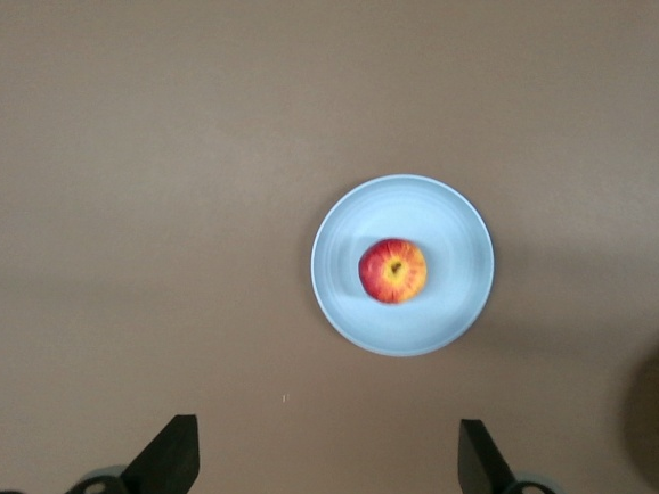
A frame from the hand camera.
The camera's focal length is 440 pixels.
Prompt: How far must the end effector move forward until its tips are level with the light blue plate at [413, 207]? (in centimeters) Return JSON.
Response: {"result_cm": 33.7}

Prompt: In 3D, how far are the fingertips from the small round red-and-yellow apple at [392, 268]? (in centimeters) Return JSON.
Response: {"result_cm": 29.3}

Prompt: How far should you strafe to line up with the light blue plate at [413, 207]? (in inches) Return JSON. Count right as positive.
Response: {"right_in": 2.8}

